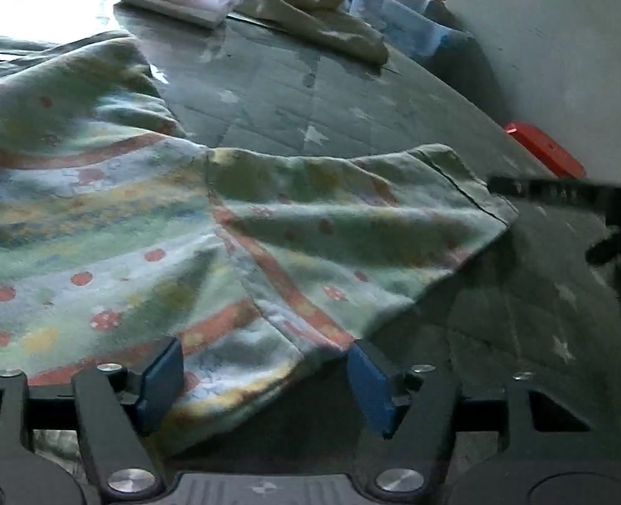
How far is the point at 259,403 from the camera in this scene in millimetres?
162

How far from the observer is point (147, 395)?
9.8cm

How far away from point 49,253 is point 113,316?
4.4cm

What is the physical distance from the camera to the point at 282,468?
0.504 ft

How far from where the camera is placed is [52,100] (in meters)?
0.234

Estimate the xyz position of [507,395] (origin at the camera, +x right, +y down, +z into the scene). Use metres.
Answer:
(0.042, 0.030, 0.087)

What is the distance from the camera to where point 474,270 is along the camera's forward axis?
0.290 meters

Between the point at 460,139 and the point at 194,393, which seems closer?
the point at 194,393

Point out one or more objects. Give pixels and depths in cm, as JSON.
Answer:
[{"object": "quilted table", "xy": [326, 99], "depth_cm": 40.3}]

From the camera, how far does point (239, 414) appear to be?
6.17 inches

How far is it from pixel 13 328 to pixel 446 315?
21.3 centimetres

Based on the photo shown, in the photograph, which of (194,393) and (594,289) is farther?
(594,289)

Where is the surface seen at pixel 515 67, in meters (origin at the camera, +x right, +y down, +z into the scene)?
(0.786, -0.679, 1.512)

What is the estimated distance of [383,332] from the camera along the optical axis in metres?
0.222

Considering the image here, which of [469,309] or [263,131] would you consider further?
[263,131]

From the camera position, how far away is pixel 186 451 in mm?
143

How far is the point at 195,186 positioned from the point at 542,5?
168.2 centimetres

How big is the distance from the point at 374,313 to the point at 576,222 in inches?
14.05
